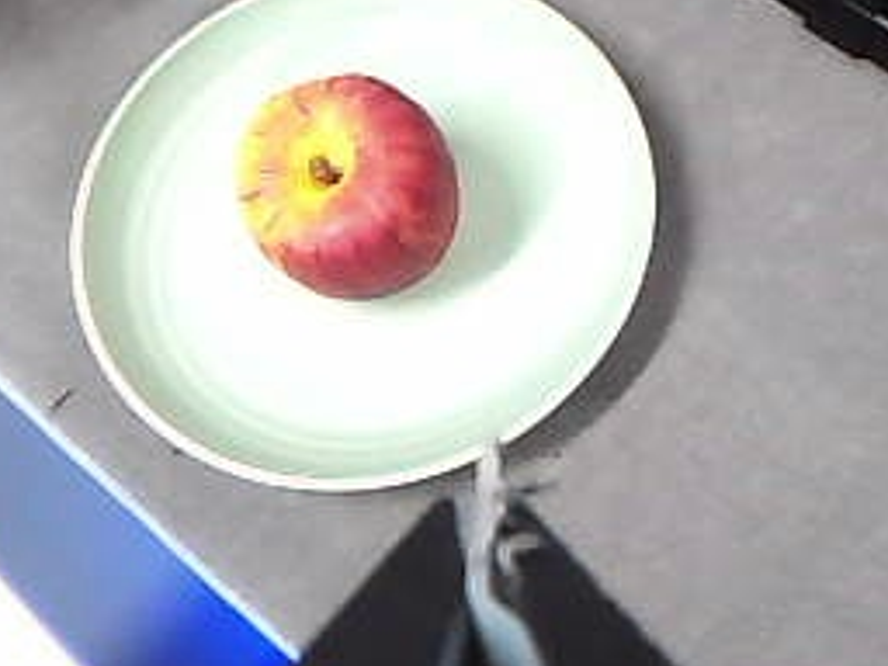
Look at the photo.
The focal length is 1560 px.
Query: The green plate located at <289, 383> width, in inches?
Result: 7.8 in
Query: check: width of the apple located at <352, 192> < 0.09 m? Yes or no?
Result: Yes
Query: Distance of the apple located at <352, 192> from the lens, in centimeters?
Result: 47.8 cm
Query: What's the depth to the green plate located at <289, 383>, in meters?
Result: 0.516 m
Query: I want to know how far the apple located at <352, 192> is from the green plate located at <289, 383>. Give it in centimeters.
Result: 7.6 cm
